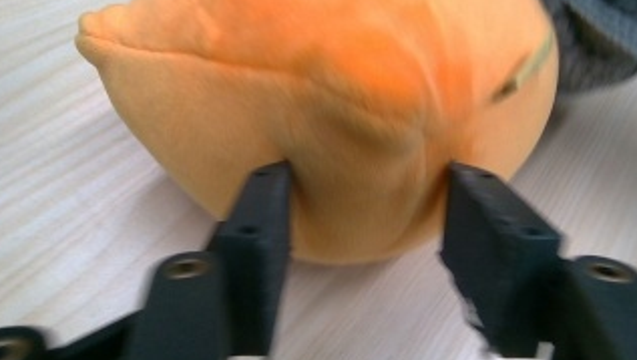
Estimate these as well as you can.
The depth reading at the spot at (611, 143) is 22.7 centimeters.
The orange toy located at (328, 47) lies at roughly 11.0 centimeters from the camera.
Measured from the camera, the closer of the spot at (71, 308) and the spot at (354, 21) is the spot at (354, 21).
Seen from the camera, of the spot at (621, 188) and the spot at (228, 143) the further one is the spot at (621, 188).
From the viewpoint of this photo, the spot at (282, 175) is 9.5 centimeters away.
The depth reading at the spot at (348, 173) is 9.8 centimeters.
